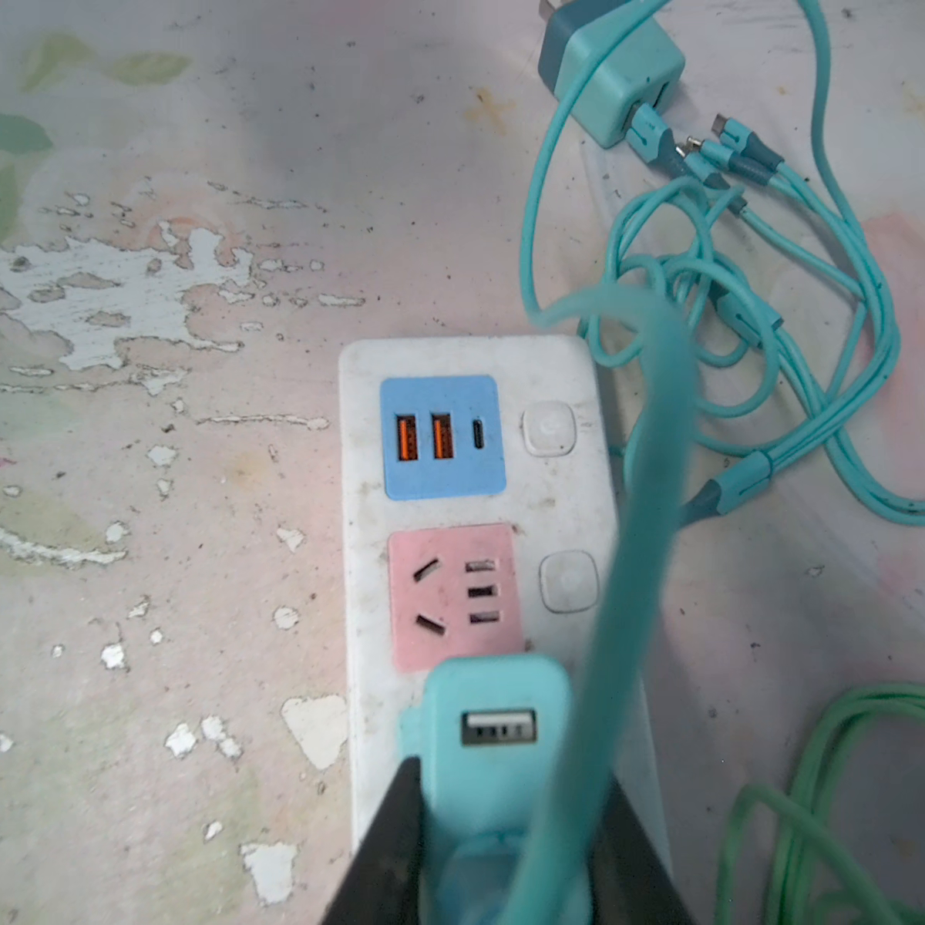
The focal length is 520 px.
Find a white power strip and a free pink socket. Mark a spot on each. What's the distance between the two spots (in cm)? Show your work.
White power strip: pixel (557, 506), depth ≈ 13.2 cm
Free pink socket: pixel (455, 589), depth ≈ 12.2 cm
Gap in the image plane ≈ 3.1 cm
Depth gap = 13.2 - 12.2 = 1.0 cm
Total distance = √(gap in the image plane² + depth gap²) = √(3.1² + 1.0²) = 3.3 cm
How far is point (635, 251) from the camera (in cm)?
21.2
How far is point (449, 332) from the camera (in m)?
0.193
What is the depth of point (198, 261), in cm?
18.6
